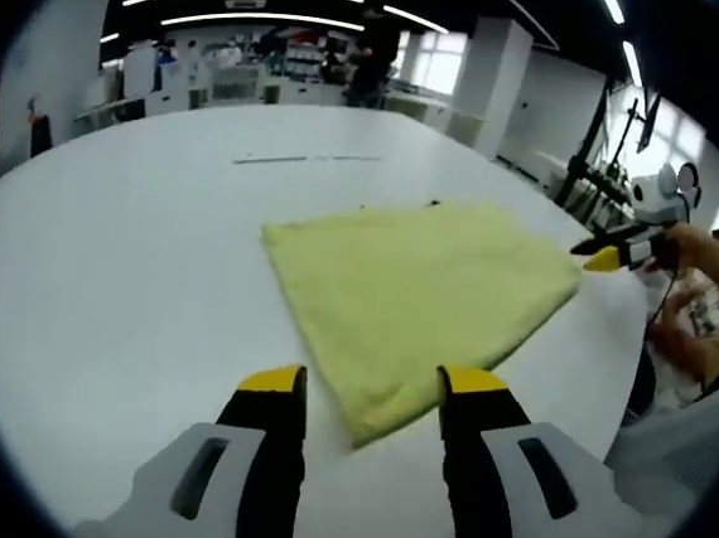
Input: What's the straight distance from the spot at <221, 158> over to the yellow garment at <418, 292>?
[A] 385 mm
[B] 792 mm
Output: [A]
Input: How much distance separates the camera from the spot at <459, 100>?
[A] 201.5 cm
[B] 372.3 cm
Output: [B]
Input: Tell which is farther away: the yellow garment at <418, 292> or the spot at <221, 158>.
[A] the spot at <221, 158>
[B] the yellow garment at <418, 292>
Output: [A]
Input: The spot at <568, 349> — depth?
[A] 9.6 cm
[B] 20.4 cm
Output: [B]
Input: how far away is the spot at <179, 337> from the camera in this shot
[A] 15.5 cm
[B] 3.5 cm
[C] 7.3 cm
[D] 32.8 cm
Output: [A]
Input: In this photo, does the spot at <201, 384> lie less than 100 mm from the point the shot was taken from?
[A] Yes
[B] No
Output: [B]
